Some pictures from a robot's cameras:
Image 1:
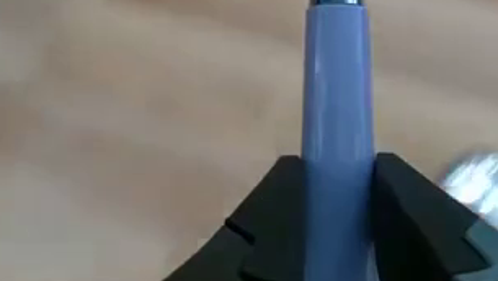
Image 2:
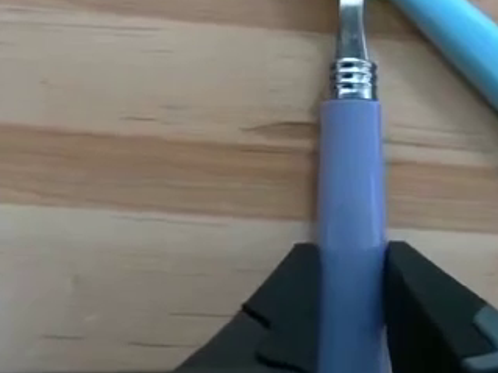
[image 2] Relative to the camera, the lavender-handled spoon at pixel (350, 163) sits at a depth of 105 mm.
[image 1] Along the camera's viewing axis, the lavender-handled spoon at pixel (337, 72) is 104 mm out.
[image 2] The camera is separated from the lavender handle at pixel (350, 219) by 103 mm.
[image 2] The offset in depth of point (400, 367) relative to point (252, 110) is -33 mm.
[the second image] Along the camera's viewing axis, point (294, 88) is 117 mm out.
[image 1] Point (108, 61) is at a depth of 258 mm.
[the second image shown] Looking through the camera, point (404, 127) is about 117 mm away.
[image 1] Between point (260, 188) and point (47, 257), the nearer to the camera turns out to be point (260, 188).
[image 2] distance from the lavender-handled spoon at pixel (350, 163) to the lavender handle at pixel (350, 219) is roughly 12 mm
